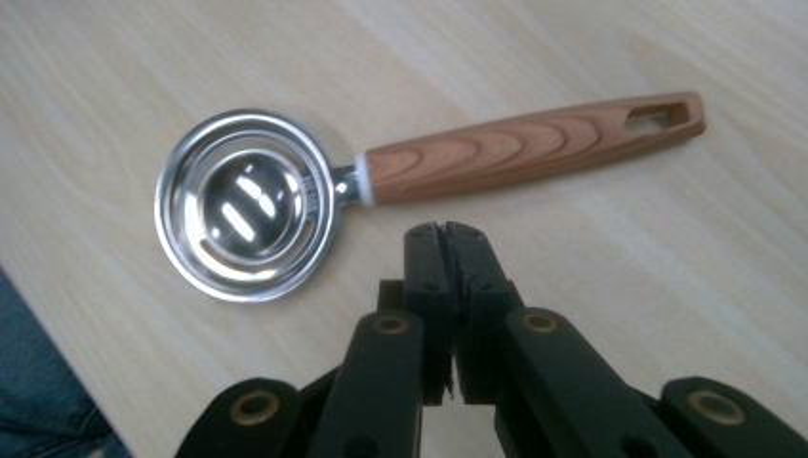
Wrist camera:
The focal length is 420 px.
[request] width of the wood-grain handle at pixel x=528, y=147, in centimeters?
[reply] Measured across, the wood-grain handle at pixel x=528, y=147 comes to 2.3 cm.
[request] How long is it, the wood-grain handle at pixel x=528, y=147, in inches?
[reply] In the real world, the longest dimension of the wood-grain handle at pixel x=528, y=147 is about 4.7 in.
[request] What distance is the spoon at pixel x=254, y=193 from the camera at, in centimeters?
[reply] The estimated depth of the spoon at pixel x=254, y=193 from the camera is 16.6 cm.
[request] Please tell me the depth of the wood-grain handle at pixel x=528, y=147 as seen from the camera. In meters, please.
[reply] Seen from the camera, the wood-grain handle at pixel x=528, y=147 lies at a depth of 0.147 m.
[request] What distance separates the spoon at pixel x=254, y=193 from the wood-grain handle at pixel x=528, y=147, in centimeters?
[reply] From the spoon at pixel x=254, y=193 to the wood-grain handle at pixel x=528, y=147 it is 10.7 cm.
